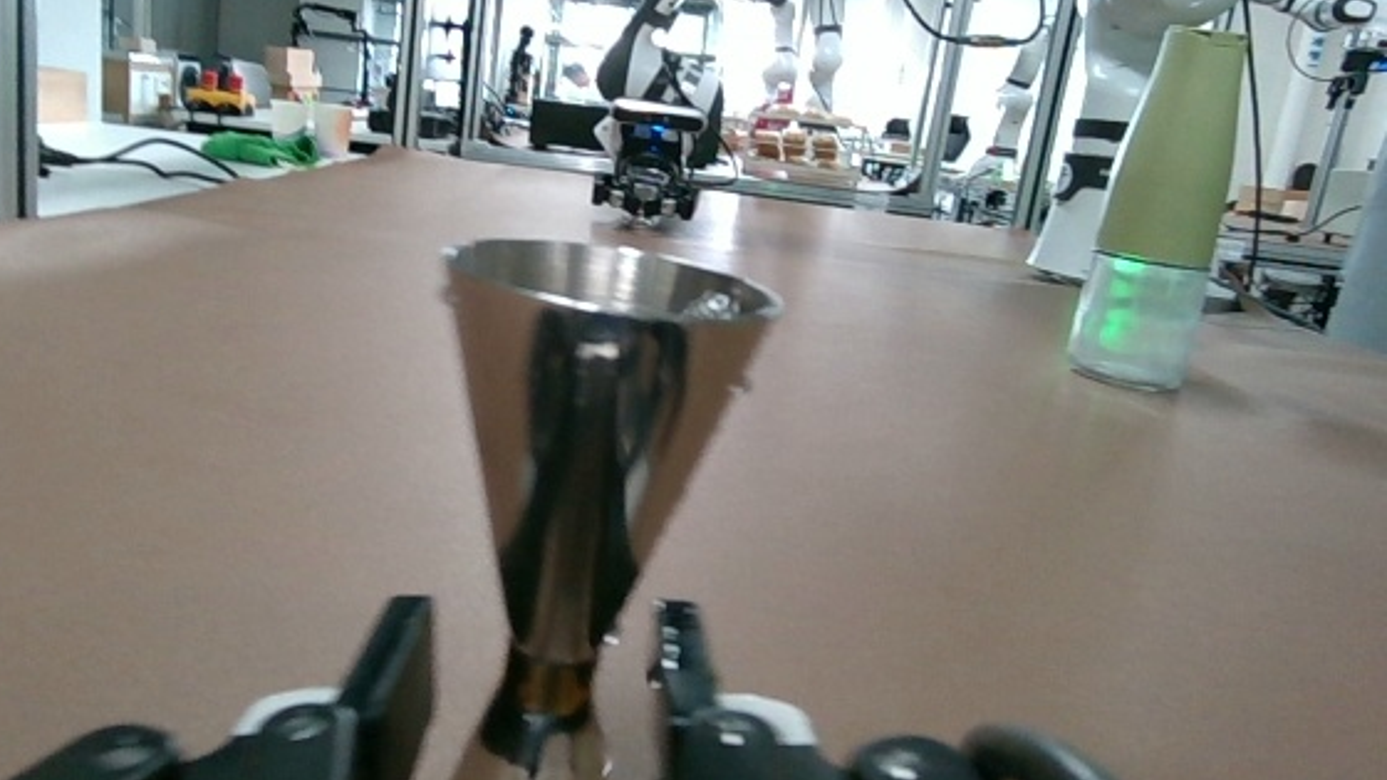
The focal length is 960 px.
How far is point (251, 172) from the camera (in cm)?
131.3
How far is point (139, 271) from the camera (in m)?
0.619
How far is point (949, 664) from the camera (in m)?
0.272
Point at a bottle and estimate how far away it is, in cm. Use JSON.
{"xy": [1143, 298], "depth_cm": 62.6}
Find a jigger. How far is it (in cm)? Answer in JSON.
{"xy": [603, 352], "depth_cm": 11.6}
